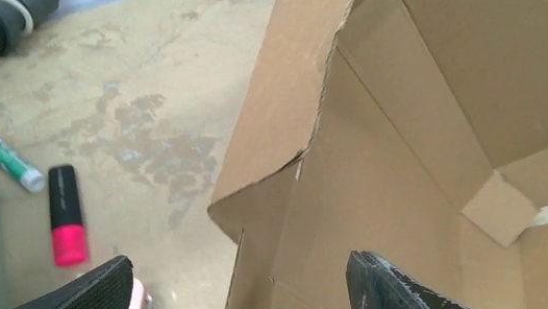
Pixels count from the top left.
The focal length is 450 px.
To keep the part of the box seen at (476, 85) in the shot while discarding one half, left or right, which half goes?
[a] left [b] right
[a]
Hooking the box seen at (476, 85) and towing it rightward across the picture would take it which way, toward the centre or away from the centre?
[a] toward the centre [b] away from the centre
[b]
